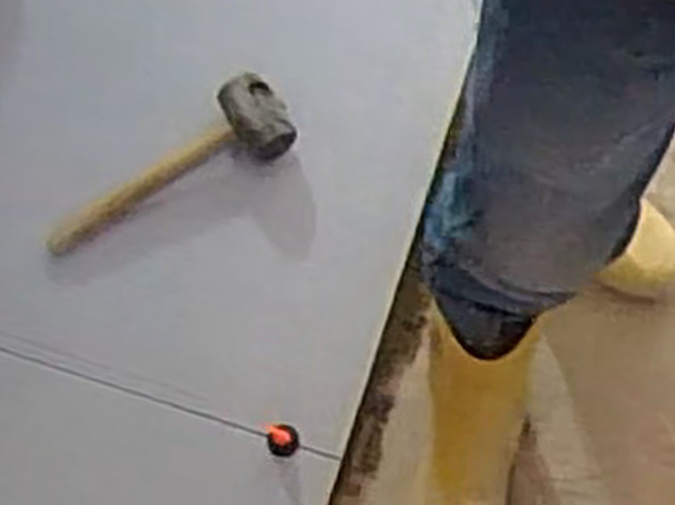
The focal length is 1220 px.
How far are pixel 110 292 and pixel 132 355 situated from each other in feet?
0.244

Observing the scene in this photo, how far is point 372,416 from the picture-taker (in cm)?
129.4

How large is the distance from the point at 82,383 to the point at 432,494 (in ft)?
1.465

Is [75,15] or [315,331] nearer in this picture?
[315,331]

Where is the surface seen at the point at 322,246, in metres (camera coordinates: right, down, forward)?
(-0.017, -0.006, 1.336)

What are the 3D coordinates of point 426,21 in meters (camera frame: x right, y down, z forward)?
(0.101, -0.264, 1.397)

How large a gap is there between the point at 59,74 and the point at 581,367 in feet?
2.259

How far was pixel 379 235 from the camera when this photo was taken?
1345 millimetres

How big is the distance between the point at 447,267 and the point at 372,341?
365mm

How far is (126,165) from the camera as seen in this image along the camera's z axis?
1.383 metres

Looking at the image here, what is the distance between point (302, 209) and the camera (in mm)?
1350

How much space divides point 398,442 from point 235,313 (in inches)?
8.83

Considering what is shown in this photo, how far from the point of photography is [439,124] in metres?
1.386

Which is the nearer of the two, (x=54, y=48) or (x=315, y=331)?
(x=315, y=331)

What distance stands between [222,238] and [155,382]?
0.567 feet

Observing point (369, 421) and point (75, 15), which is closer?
point (369, 421)

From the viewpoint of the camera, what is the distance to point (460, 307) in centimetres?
98.2

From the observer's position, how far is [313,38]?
1383 millimetres

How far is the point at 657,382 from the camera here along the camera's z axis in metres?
1.287

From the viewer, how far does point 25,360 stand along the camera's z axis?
1.349 m

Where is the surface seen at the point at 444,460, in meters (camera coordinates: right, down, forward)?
(0.104, 0.202, 1.198)
